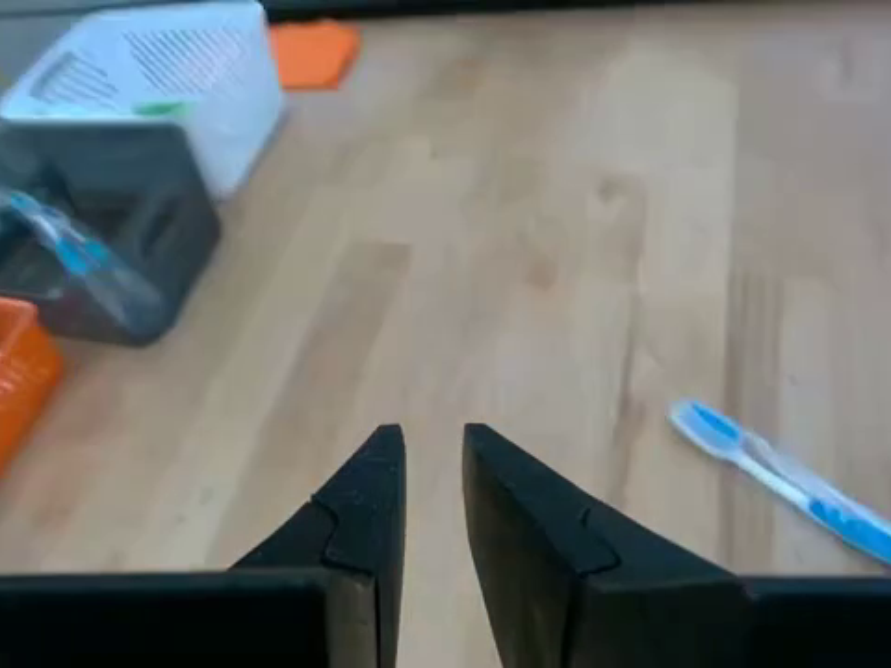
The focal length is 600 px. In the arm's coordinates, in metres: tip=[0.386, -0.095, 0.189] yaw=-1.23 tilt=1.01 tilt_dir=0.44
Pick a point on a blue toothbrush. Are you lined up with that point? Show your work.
Blue toothbrush: at (813, 492)
Going straight down, the gripper lands at: (473, 650)
Error right in the image ≈ 0.157 m
Error up in the image ≈ 0.055 m
Image right, in the arm's axes = (cos(yaw), sin(yaw)) = (cos(-1.23), sin(-1.23)) = (0.334, -0.942)
Image up, in the arm's axes = (-sin(yaw), cos(yaw)) = (0.942, 0.334)
Move = error right × image right + error up × image up = 0.157 × (0.334, -0.942) + 0.055 × (0.942, 0.334) = (0.104, -0.130) m
New position = tip + move = (0.386, -0.095) + (0.104, -0.130) = (0.490, -0.225) m
Distance to move = √(0.104² + (-0.130)²) = 0.166 m
Lined up (within 0.02 m)? 0.166 ≥ 0.02, so no
